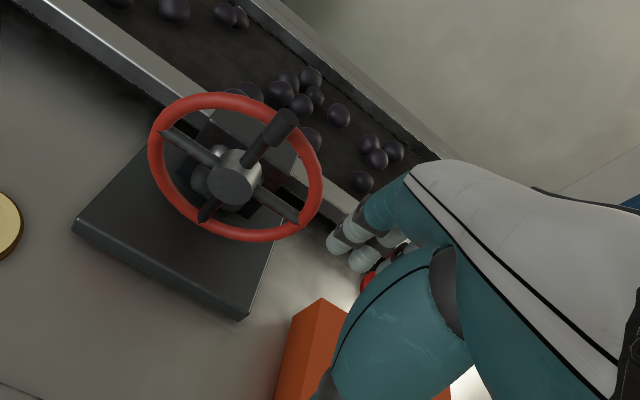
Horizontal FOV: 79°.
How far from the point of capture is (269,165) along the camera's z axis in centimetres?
48.1

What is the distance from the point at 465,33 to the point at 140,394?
8.078ft

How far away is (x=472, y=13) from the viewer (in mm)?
2212

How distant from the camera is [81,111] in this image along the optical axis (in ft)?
1.698

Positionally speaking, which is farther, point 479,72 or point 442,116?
point 442,116

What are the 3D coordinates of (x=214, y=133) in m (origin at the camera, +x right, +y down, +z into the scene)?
(-0.126, -0.080, 0.465)

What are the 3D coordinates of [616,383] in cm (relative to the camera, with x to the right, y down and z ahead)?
(3.7, 2.3, 4.9)

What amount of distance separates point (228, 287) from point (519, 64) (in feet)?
8.094

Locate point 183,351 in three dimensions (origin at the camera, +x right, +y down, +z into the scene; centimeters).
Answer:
(-15.0, 16.6, 42.7)

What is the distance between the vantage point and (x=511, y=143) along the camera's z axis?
267.7cm

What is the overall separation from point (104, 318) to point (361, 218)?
0.344 metres

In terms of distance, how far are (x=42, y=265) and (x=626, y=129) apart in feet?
10.192

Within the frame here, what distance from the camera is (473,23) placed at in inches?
88.33

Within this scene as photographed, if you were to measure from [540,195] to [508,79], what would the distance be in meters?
2.685

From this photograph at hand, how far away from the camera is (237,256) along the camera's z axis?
0.504 m

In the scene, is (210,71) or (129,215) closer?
(129,215)

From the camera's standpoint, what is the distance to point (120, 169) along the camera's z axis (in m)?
0.505

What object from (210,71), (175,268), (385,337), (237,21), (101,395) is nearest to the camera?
(385,337)

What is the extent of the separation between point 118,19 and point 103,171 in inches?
11.05

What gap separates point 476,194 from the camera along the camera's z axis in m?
0.093

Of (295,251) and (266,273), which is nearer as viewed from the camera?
(266,273)

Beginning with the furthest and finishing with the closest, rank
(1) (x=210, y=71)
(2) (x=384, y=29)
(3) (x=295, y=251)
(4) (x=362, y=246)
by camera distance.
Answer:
(2) (x=384, y=29) → (1) (x=210, y=71) → (3) (x=295, y=251) → (4) (x=362, y=246)

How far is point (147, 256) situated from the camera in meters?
0.430
